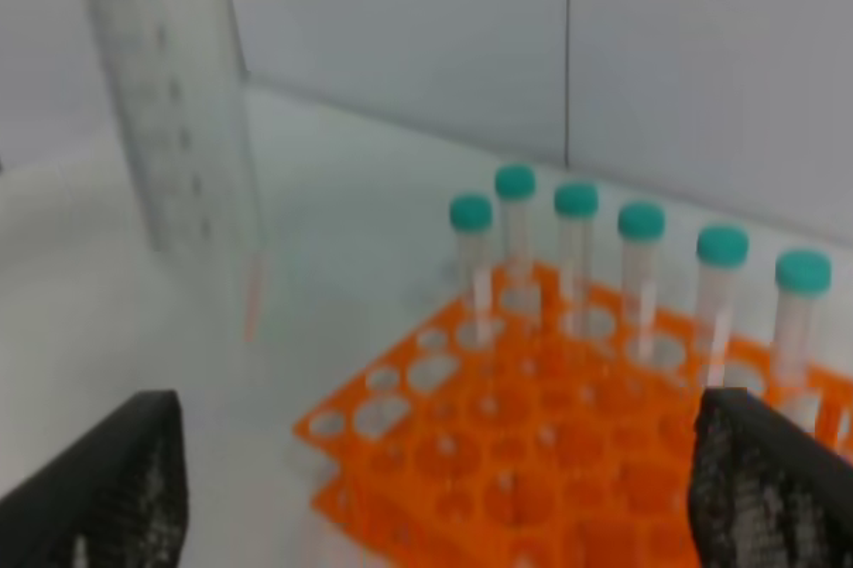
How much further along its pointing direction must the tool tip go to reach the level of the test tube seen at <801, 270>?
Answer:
Roughly 0.223 metres.
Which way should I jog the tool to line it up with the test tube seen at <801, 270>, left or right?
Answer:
I'd say right.
